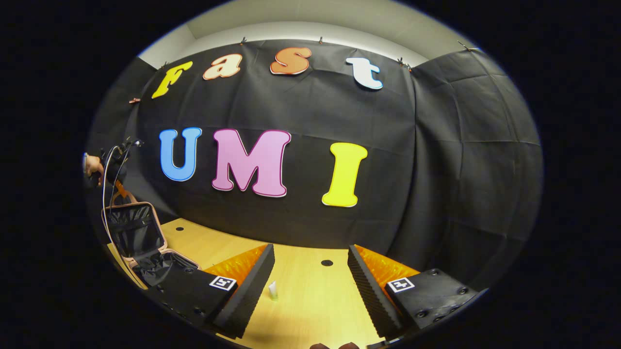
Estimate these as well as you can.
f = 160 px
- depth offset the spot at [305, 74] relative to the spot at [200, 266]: 0.186 m
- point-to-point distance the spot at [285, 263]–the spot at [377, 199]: 0.530 m
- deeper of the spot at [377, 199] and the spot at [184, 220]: the spot at [184, 220]
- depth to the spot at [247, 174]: 0.627 m
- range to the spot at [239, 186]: 0.636 m
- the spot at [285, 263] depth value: 0.572 m
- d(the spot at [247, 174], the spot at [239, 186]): 0.078 m
